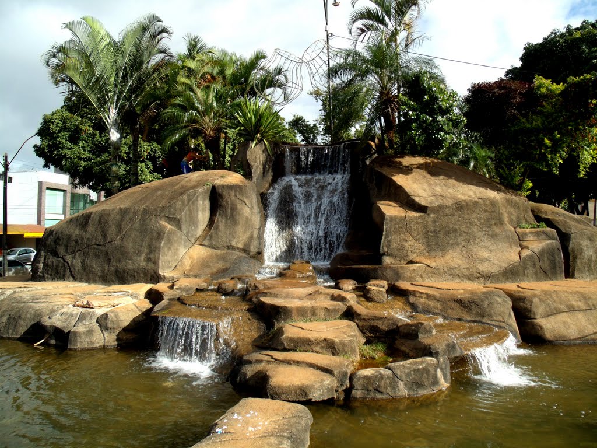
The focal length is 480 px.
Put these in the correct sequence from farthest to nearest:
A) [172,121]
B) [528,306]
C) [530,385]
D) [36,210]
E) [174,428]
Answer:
[36,210]
[172,121]
[528,306]
[530,385]
[174,428]

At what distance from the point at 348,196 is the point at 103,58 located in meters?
9.37

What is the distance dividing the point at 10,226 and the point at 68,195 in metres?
7.79

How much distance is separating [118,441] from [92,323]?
430 centimetres

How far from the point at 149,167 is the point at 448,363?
19760mm

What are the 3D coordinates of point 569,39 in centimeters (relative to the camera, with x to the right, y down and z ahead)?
(1213, -826, 2128)

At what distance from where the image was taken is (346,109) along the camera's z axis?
15.1 m

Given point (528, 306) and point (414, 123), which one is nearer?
point (528, 306)

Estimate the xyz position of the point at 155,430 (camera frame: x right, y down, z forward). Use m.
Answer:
(-1.63, 2.35, 5.42)

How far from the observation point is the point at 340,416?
573cm

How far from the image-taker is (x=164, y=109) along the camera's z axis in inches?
706

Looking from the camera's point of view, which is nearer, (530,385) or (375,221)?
(530,385)

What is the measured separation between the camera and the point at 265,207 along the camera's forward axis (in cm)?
1498

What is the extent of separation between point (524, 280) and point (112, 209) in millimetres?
10246

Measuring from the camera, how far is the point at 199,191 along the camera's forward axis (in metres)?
12.3

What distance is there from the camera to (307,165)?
16703mm

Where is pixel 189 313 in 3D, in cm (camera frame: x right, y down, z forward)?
(-199, 164, 871)

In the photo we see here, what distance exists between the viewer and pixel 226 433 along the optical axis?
4555 mm

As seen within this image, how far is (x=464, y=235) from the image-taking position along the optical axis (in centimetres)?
1135

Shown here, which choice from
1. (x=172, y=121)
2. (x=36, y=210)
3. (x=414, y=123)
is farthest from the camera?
(x=36, y=210)

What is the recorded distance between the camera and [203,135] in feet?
58.7

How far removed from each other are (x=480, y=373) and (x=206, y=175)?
8.84m

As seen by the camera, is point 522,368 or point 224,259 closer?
point 522,368
